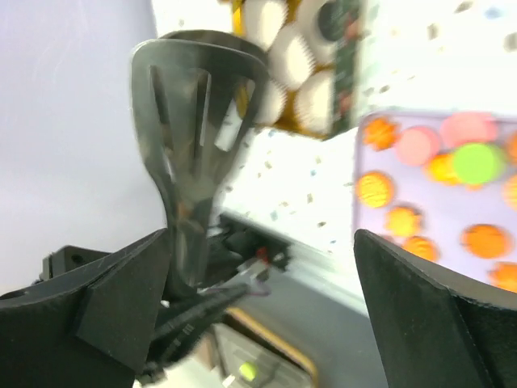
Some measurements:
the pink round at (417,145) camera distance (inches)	14
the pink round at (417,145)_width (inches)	2
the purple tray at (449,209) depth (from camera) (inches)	14
